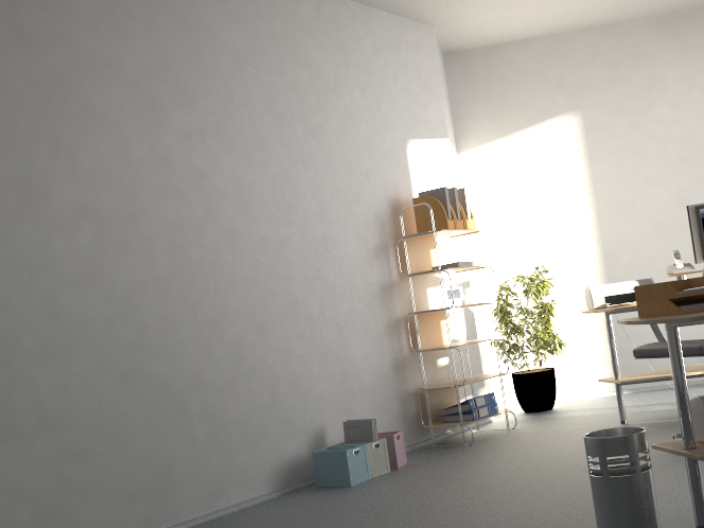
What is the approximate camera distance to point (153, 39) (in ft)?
16.0

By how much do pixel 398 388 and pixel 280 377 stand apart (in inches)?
43.8

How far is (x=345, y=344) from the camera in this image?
5.71 meters

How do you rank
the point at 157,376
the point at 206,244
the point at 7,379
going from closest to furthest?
the point at 7,379, the point at 157,376, the point at 206,244

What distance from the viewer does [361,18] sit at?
6.37 metres

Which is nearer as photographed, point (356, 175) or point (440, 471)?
point (440, 471)

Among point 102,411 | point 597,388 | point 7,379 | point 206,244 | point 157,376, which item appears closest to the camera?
point 7,379

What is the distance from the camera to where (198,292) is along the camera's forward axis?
484cm

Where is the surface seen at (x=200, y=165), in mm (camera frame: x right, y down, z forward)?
(-793, -514, 4989)

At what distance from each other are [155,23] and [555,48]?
392 cm

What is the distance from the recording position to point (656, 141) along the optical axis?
7.53 metres

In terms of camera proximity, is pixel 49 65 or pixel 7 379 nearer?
pixel 7 379

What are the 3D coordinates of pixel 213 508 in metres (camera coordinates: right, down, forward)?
(-0.69, 1.22, 4.69)

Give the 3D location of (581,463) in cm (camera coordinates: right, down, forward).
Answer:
(116, 101, 467)

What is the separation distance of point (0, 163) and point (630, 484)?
286 centimetres

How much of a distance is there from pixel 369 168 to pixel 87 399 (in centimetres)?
266

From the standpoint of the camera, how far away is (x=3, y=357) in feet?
12.9

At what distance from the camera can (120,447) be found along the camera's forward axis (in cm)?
431

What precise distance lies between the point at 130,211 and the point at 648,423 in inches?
131

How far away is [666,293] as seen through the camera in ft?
10.5

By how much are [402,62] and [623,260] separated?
2.46 m

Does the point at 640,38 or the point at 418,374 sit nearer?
the point at 418,374

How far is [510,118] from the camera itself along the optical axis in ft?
25.5
